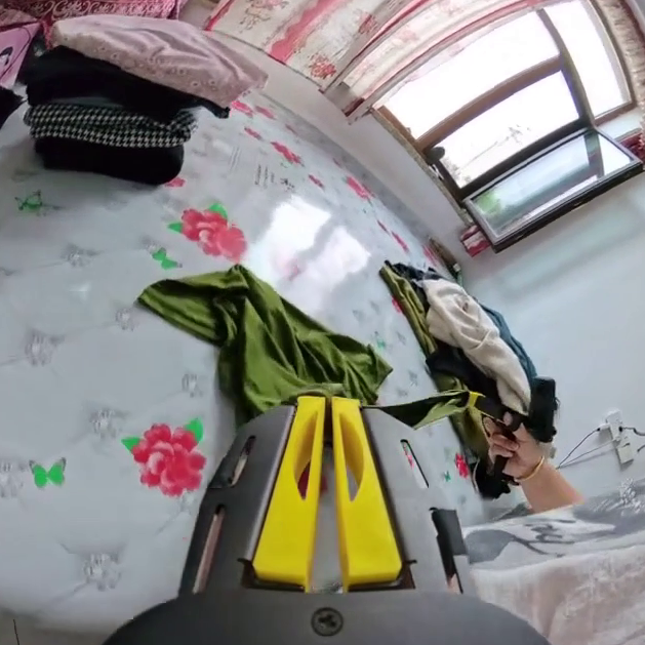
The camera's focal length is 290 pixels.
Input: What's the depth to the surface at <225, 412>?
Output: Roughly 37.8cm
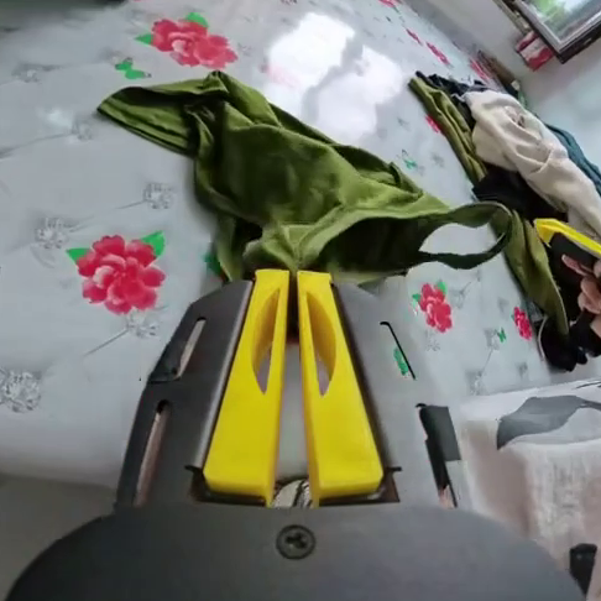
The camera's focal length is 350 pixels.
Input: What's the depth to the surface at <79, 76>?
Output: Roughly 36.1cm
